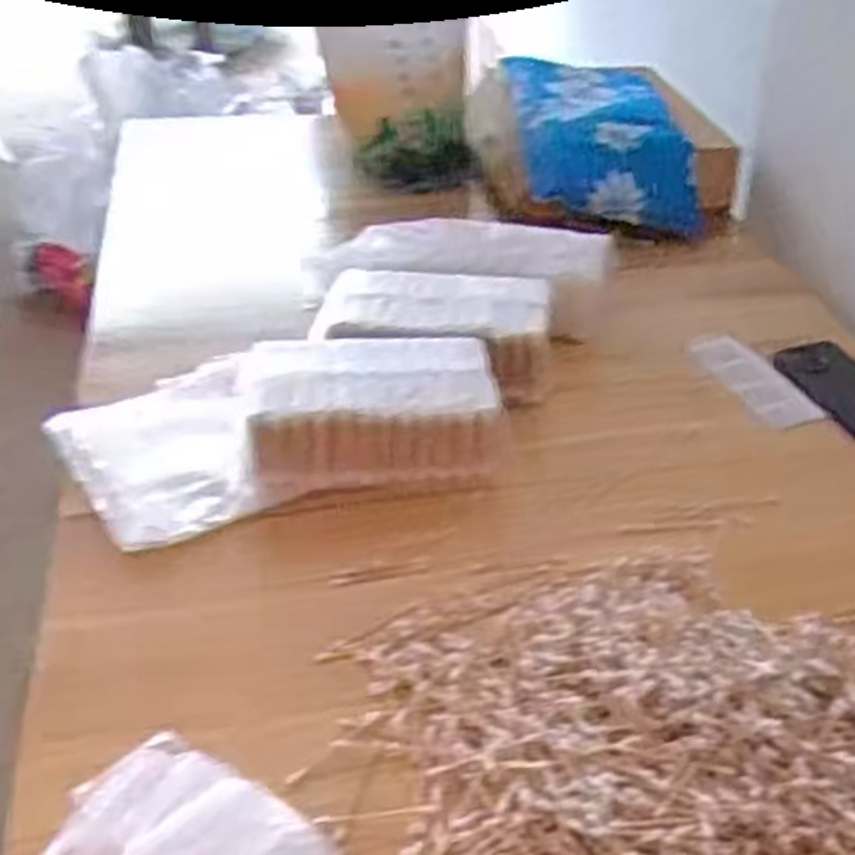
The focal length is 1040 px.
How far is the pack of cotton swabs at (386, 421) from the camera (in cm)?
82.4
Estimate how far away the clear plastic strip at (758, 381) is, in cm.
97.9
